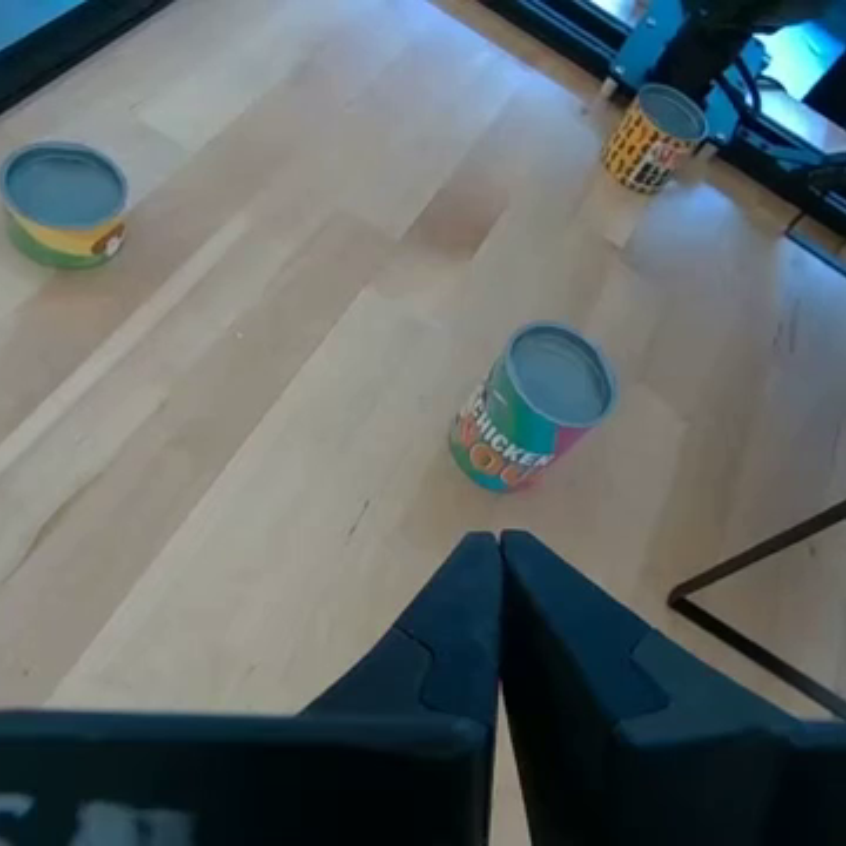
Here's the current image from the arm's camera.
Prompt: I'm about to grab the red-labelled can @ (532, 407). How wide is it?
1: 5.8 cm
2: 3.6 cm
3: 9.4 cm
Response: 1: 5.8 cm

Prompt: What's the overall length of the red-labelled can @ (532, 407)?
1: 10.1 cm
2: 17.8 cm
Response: 1: 10.1 cm

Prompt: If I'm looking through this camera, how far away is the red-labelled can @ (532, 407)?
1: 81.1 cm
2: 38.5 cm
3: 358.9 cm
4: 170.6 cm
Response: 2: 38.5 cm

